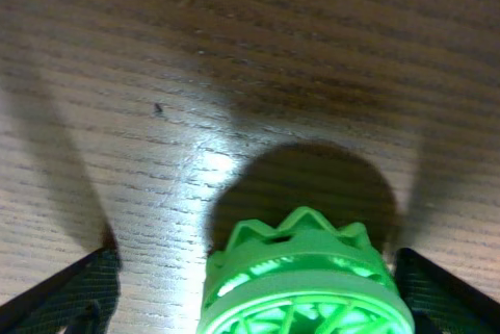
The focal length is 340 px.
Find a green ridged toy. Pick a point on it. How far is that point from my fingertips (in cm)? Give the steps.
Where the fingertips would meet: at (246, 267), depth ≈ 9.5 cm
Green ridged toy: at (299, 280), depth ≈ 6.6 cm
Ahead = object depth - fingertip depth = 6.6 - 9.5 = -2.9 cm
Right of the fingertips ≈ 1.1 cm
Down from the fingertips ≈ -0.8 cm
Distance = √(ahead² + right² + down²) = √((-2.9)² + 1.1² + (-0.8)²) = 3.2 cm
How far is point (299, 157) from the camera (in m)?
0.078
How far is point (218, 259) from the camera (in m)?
0.083
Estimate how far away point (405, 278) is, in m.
0.087
